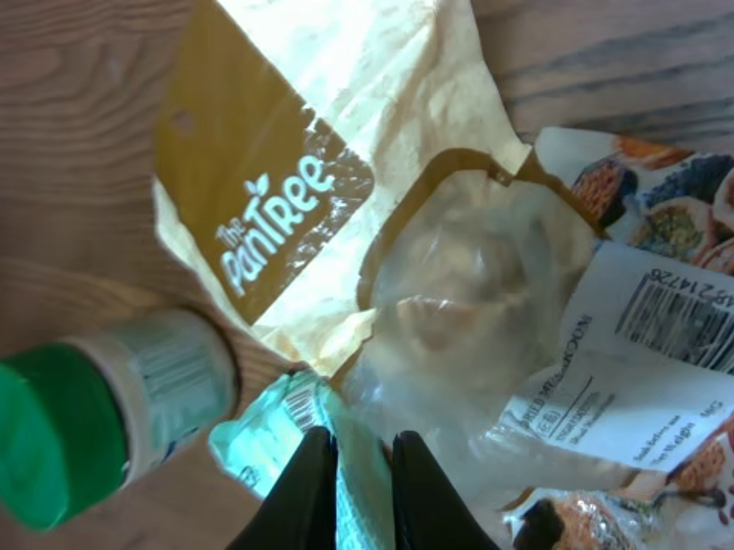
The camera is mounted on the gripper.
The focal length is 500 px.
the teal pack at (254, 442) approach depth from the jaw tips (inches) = 3.4
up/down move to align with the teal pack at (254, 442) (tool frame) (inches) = down by 3.1
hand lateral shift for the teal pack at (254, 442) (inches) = left by 2.1
